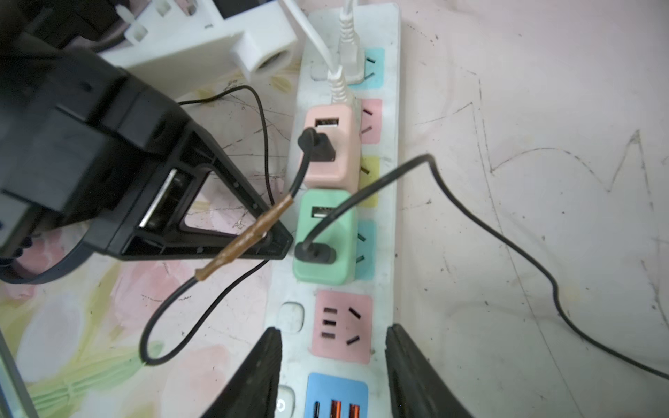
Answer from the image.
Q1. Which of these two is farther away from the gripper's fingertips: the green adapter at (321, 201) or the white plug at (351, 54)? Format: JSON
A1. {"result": "white plug"}

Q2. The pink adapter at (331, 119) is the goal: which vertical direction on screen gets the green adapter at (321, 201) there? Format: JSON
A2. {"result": "up"}

